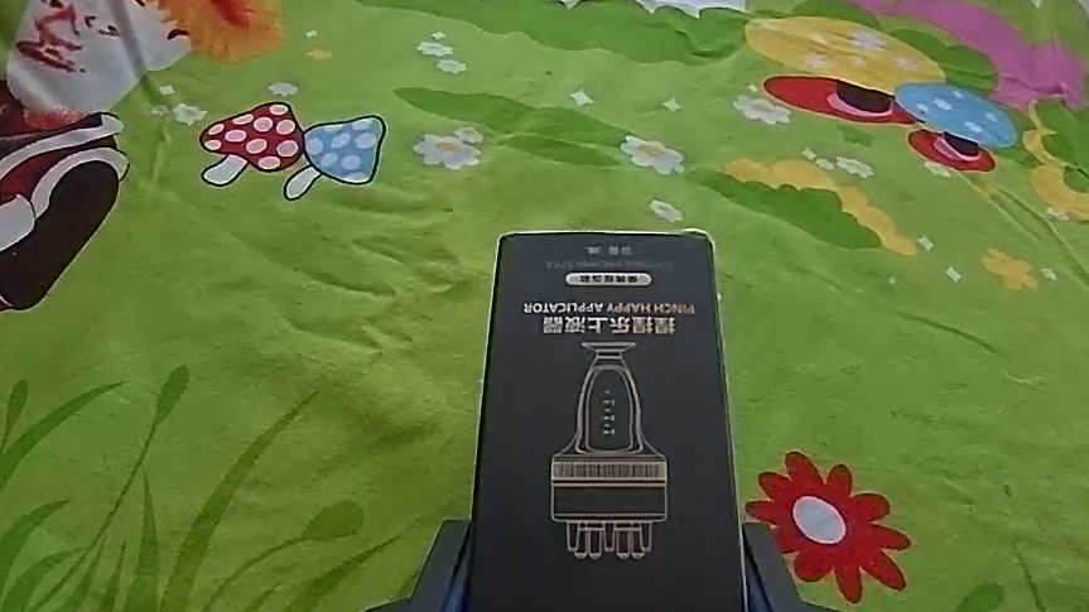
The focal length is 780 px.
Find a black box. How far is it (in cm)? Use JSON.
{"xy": [603, 567], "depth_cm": 10.2}
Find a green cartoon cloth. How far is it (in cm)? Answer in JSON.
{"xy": [49, 372], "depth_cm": 16.3}
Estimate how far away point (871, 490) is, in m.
0.176
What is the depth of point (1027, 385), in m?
0.204
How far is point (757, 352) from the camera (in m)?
0.196
